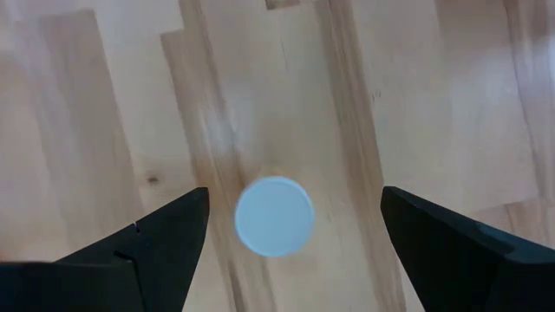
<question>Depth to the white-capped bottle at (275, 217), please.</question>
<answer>9.1 centimetres.</answer>
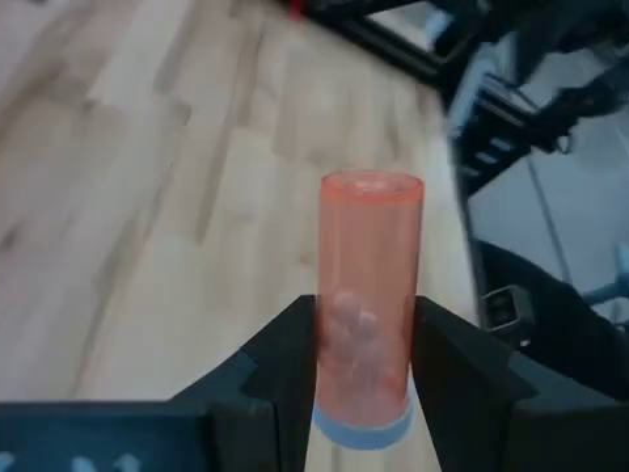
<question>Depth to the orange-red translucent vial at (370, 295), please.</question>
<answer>9.5 centimetres.</answer>
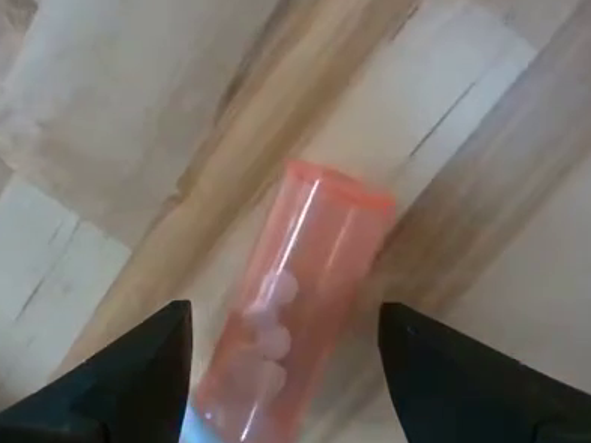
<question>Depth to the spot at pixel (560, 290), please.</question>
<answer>11.3 centimetres.</answer>
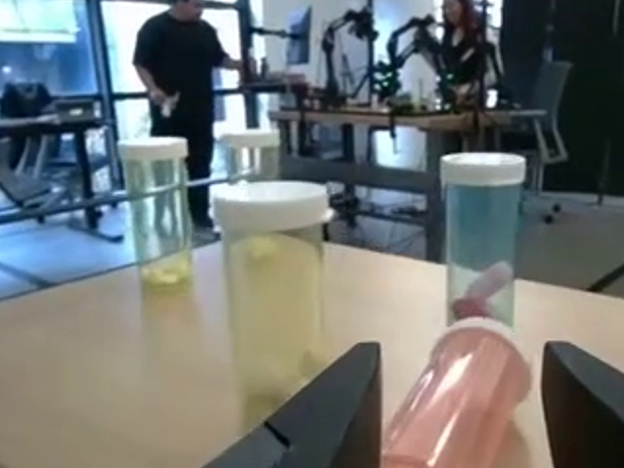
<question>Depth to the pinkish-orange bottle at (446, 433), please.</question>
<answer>12.4 centimetres.</answer>
